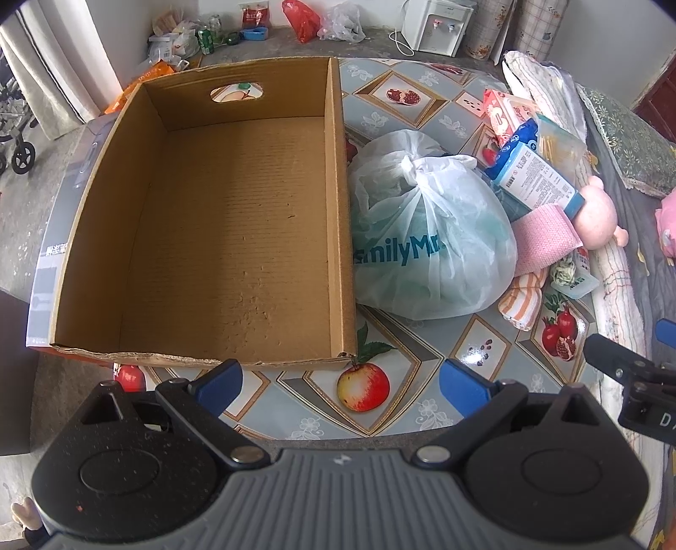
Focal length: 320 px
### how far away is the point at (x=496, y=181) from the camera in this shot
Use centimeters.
35.2 cm

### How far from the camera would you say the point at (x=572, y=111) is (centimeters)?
43.7 cm

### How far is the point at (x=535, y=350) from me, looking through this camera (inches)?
13.8 in

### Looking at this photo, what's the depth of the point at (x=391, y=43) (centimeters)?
128.6 cm

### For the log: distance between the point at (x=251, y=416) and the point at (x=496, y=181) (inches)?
15.9 in

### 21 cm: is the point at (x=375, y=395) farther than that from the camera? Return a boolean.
true

